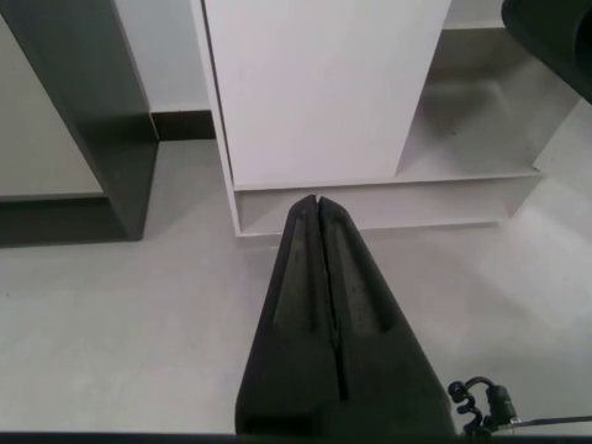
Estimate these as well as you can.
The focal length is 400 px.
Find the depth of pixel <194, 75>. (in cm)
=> 62.0
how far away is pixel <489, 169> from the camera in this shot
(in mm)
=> 517
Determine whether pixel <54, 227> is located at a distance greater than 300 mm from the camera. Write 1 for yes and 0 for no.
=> 1
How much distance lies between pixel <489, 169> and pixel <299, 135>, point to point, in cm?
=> 25.6
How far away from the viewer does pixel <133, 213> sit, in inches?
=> 22.2
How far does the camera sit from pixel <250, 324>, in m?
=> 0.522
